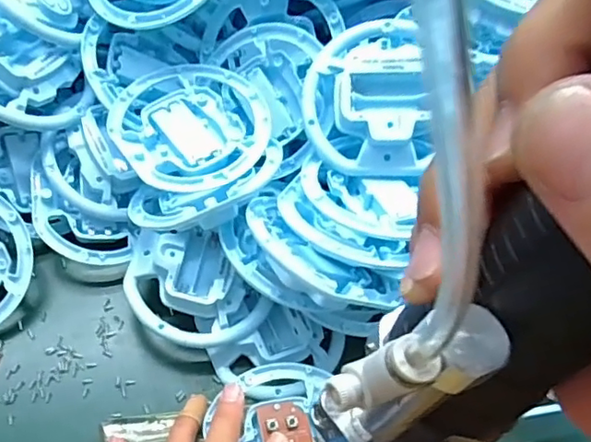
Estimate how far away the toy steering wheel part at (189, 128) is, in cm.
38.6
